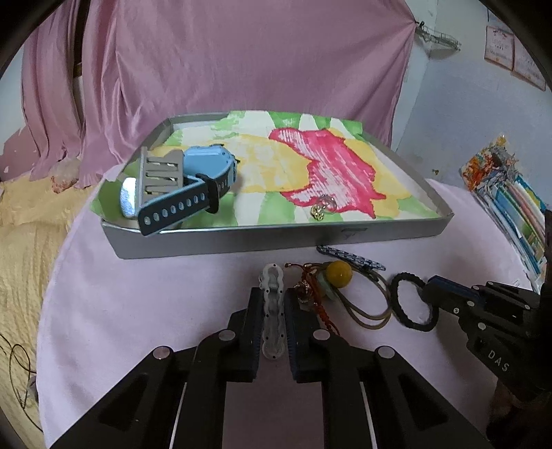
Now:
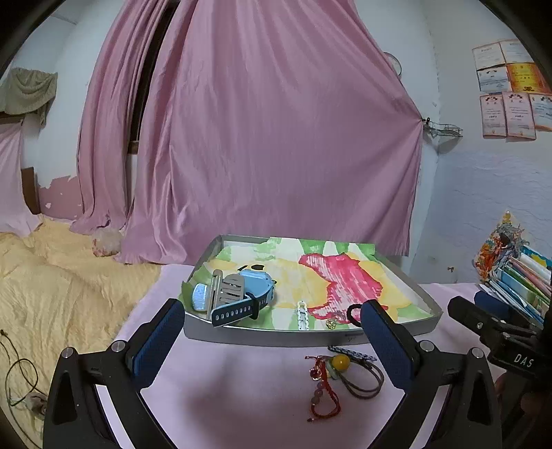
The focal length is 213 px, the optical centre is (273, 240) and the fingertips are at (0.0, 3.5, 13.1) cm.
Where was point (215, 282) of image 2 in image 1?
[141, 164]
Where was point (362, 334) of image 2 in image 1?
[365, 230]
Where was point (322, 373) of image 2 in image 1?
[313, 291]
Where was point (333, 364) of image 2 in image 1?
[328, 276]
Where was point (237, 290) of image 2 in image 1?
[173, 170]
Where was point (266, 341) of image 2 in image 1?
[228, 245]
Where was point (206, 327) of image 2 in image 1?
[137, 238]
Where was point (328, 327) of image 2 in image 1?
[314, 218]
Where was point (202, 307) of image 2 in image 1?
[133, 211]
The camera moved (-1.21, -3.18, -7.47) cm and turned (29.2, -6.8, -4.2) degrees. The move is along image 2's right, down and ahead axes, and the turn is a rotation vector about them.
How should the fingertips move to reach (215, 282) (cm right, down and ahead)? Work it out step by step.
Match in image 1: (141, 164)
Lens distortion: too large to triangulate
Depth by eye ≈ 20.6 cm
Right of the camera ≈ -5.8 cm
Down from the camera ≈ 4.1 cm
Offset = (right, down, depth) - fingertips = (-5.8, 4.1, 20.6) - (0.0, 3.5, 13.1) = (-5.8, 0.6, 7.5) cm
Is that point where the fingertips would close? no
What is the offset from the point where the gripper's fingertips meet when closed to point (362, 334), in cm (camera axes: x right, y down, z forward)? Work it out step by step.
Match in image 1: (365, 230)
Lens distortion: too large to triangulate
Depth by eye ≈ 20.5 cm
Right of the camera ≈ 9.9 cm
Down from the camera ≈ 10.4 cm
Offset = (right, down, depth) - fingertips = (9.9, 10.4, 20.5) - (0.0, 3.5, 13.1) = (9.9, 6.9, 7.4) cm
Is that point where the fingertips would close? no
